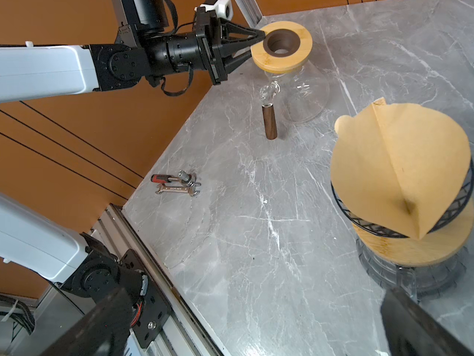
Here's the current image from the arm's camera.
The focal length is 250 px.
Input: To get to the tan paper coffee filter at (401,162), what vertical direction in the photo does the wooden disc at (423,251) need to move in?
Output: up
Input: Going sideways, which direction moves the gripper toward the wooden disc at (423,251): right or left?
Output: right
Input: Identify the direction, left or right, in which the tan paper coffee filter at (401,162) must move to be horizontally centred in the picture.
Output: left
